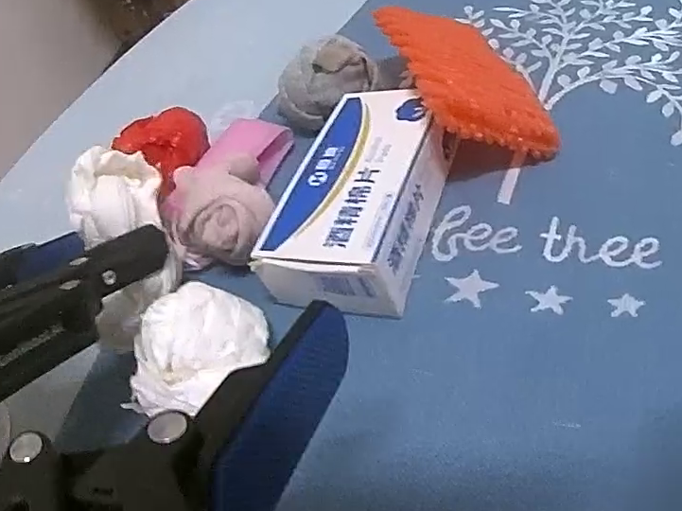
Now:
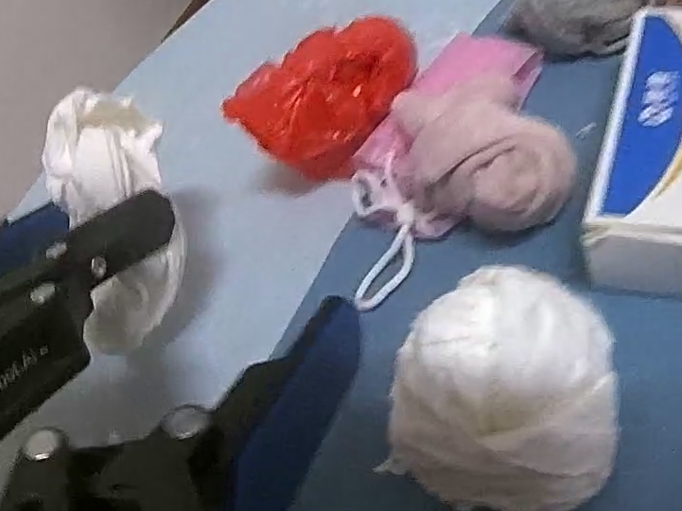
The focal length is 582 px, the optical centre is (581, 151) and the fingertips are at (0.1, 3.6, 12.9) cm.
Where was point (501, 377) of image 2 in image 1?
[174, 346]
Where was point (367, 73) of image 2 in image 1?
[164, 152]
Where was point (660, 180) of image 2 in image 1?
[301, 225]
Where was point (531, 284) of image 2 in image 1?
[203, 292]
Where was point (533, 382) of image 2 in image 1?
[194, 352]
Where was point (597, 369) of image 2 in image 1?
[247, 351]
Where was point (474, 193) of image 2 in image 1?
[203, 237]
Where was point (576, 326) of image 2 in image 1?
[234, 322]
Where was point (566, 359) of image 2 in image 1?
[219, 340]
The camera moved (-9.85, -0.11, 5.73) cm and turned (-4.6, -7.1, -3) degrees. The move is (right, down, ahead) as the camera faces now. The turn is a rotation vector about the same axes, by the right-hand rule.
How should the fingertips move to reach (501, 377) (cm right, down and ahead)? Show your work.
Same point in image 1: (174, 346)
Lens distortion: too large to triangulate
Estimated depth ~ 10.8 cm
Right of the camera ~ -1.6 cm
Down from the camera ~ 4.5 cm
From the fingertips = (right, down, depth) - fingertips = (-1.6, 4.5, 10.8) - (0.1, 3.6, 12.9) = (-1.7, 0.9, -2.1) cm
Between the fingers? yes
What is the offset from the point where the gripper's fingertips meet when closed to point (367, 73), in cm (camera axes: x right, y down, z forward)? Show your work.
Same point in image 1: (164, 152)
Lens distortion: too large to triangulate
Estimated depth ~ 19.9 cm
Right of the camera ~ -7.7 cm
Down from the camera ~ -2.8 cm
From the fingertips = (right, down, depth) - fingertips = (-7.7, -2.8, 19.9) - (0.1, 3.6, 12.9) = (-7.8, -6.4, 7.0) cm
Between the fingers? no
